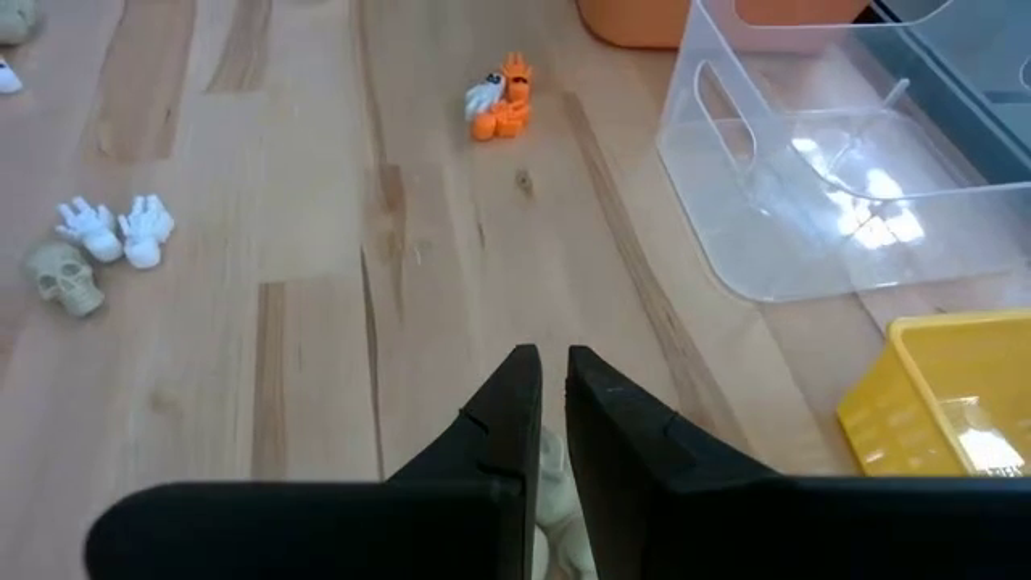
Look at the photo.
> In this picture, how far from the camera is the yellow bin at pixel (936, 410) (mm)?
Approx. 160 mm
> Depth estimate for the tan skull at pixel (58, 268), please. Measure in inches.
Approx. 7.9 in
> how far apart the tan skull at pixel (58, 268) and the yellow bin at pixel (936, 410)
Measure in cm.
Approx. 31.4 cm
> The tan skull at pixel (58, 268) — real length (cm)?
Approx. 3.1 cm
